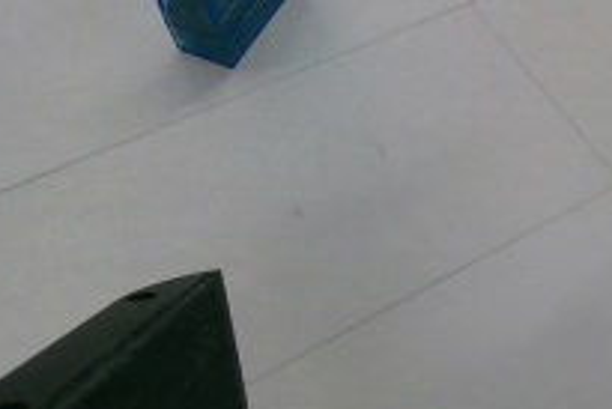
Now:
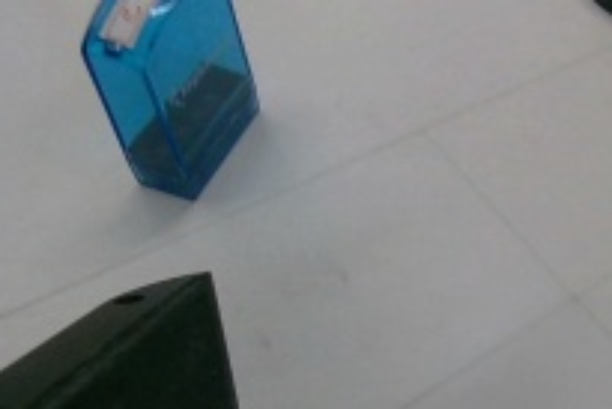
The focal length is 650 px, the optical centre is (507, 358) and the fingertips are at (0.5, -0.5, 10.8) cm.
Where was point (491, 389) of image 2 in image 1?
[525, 270]
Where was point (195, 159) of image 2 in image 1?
[234, 23]
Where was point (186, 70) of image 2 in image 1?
out of view
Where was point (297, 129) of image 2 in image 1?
[340, 1]
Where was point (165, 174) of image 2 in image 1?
[203, 37]
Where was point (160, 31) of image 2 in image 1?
out of view
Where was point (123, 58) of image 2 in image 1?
out of view
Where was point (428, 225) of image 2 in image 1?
[470, 101]
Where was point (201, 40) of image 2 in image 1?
out of view
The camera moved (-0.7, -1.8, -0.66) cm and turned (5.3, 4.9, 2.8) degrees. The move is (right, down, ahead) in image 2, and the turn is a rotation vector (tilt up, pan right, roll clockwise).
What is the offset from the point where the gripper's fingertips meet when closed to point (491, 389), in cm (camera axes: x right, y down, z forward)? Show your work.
Same point in image 1: (525, 270)
Lens distortion: small
Without the rotation = (525, 270) rotated by (-5.3, -4.9, -2.8) degrees = (467, 331)
Shift in y = 331 - 389 = -58 px
Pixels from centre = 331 - 358 = -27 px
Depth = (focal length * move down - pixels from centre * move ahead) / shift = (650 * (-1.8) - (-27) * (-0.66)) / (-58) = (-1170 - 17.82) / (-58) = -1187.82 / (-58) = 20.5 cm
Right of the camera = (x - centre x) * depth / focal length = (491 - 507) * 20.5 / 650 = -0.5 cm
Down from the camera = (y - centre y) * depth / focal length = (389 - 358) * 20.5 / 650 = 1.0 cm
From the fingertips = (right, down, depth) - fingertips = (-0.5, 1.0, 20.5) - (0.5, -0.5, 10.8) = (-1.0, 1.5, 9.7) cm
Between the fingers? no
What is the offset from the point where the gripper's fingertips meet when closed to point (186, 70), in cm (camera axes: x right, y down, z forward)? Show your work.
Same point in image 1: out of view, so can't triangulate
Depth: about 19.4 cm
Right of the camera: about -9.7 cm
Down from the camera: about -8.7 cm
From the fingertips = (right, down, depth) - fingertips = (-9.7, -8.7, 19.4) - (0.5, -0.5, 10.8) = (-10.2, -8.2, 8.6) cm
Between the fingers? no
